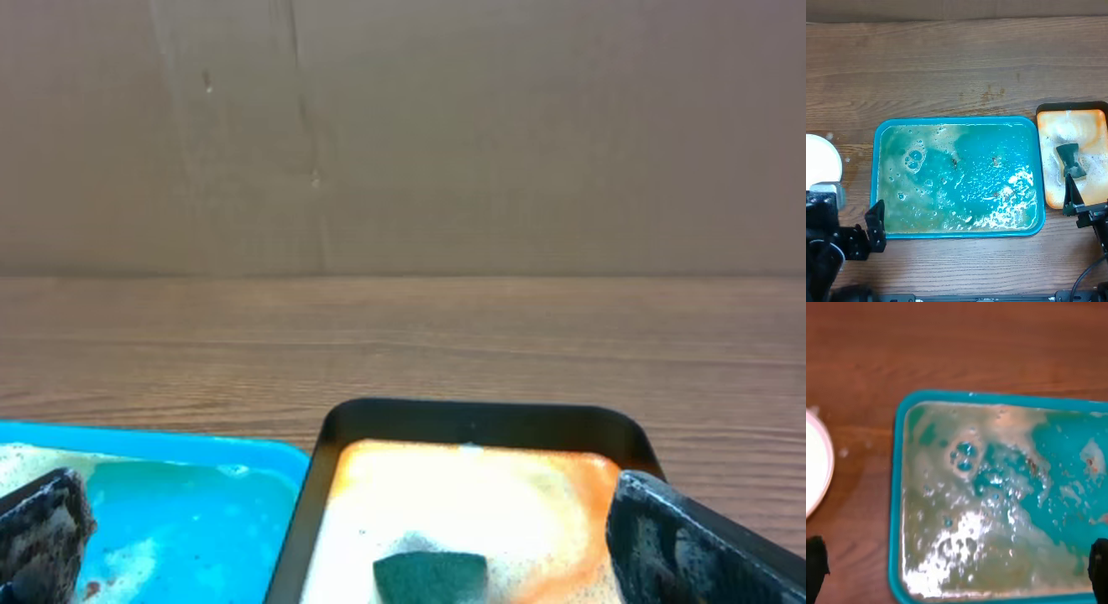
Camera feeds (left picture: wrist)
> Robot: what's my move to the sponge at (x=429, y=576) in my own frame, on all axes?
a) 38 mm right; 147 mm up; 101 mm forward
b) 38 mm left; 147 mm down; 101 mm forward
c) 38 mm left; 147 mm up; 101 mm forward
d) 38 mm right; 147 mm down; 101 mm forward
d
